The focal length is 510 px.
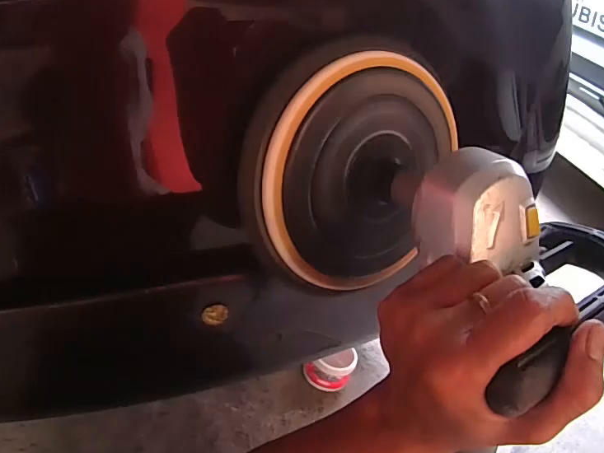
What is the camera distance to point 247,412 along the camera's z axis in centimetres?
109.8

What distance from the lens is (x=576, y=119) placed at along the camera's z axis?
1804 mm

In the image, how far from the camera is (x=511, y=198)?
25.9 cm

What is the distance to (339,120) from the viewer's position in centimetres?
32.3

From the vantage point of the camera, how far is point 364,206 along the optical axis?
0.358 meters

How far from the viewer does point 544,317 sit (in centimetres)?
18.1

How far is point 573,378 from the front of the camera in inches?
7.23

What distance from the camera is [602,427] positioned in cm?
121.2

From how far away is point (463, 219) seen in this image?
0.831ft
